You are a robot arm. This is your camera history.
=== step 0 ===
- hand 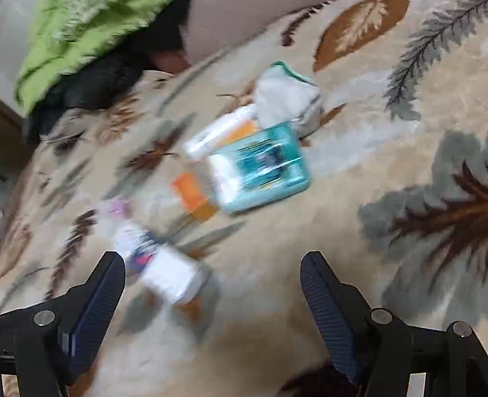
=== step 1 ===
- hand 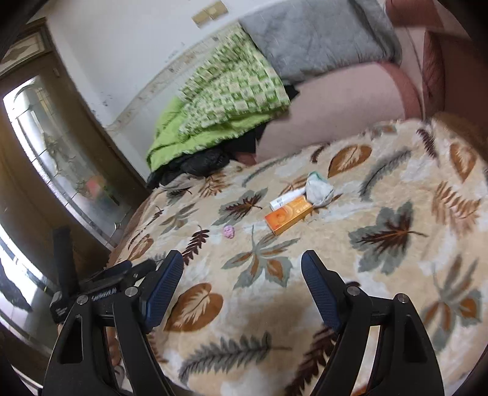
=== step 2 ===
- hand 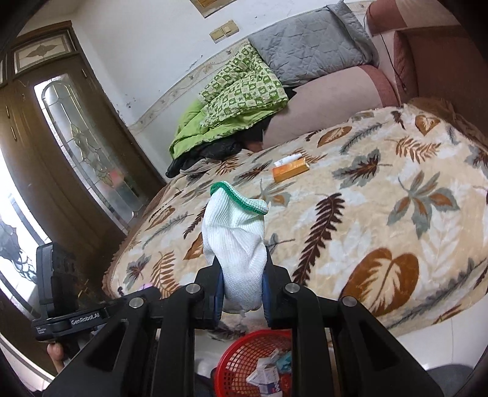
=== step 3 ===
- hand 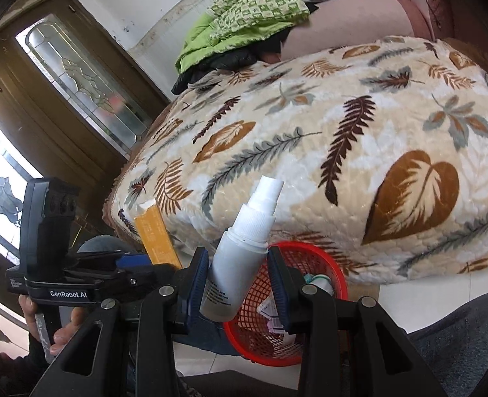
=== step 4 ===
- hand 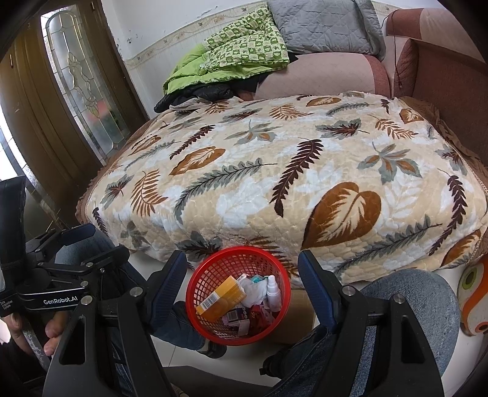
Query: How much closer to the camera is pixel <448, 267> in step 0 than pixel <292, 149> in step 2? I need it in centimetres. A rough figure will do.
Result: 52
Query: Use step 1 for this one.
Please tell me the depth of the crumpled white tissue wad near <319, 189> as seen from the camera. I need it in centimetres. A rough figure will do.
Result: 37
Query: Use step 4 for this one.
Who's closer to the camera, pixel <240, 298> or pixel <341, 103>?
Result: pixel <240, 298>
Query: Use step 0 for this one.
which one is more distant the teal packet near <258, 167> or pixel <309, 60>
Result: pixel <309, 60>
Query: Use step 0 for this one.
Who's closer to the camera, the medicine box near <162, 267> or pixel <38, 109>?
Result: medicine box near <162, 267>
